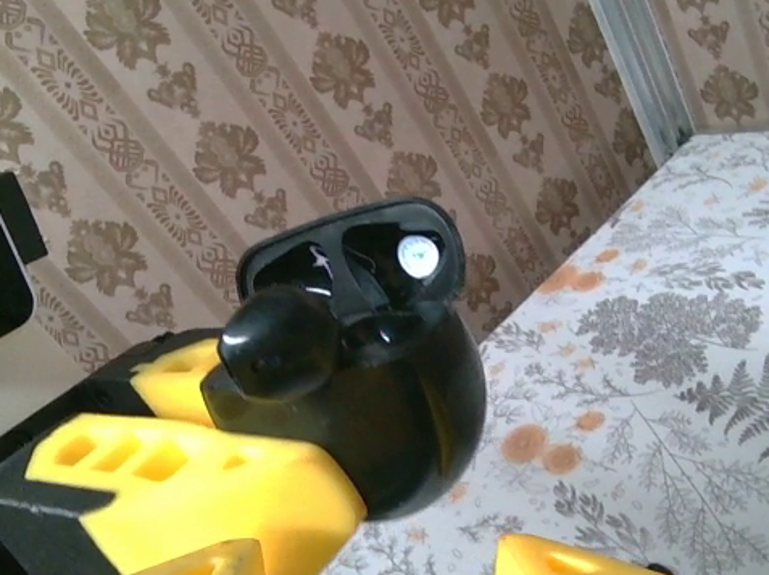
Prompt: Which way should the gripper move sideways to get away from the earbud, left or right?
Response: Right.

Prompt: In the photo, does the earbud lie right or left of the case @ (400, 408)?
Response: Left.

